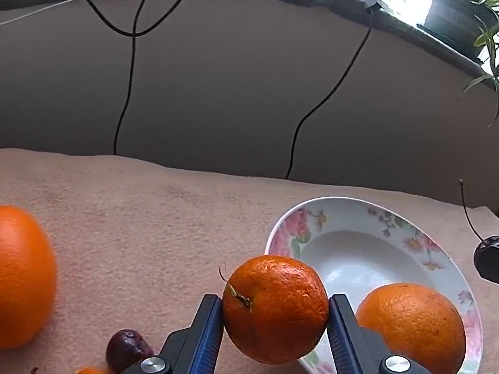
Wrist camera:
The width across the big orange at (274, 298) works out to 36 mm.
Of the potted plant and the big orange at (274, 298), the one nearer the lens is the big orange.
